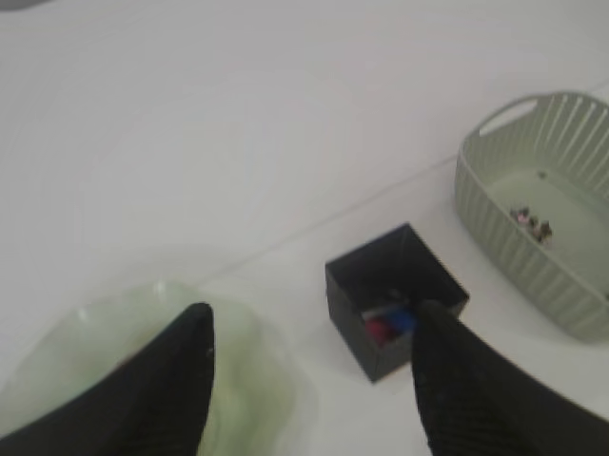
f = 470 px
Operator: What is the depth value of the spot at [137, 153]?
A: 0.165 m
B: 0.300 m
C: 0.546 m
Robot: C
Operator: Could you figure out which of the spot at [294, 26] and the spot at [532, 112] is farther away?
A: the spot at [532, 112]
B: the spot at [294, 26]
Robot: B
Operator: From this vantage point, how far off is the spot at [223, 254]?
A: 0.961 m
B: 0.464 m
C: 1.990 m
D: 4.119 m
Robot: B
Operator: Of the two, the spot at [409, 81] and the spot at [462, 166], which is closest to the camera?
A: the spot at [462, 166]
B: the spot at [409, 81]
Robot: A
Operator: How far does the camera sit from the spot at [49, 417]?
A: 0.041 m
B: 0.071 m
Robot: B
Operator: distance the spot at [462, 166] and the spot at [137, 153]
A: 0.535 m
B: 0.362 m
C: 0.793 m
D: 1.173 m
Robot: B
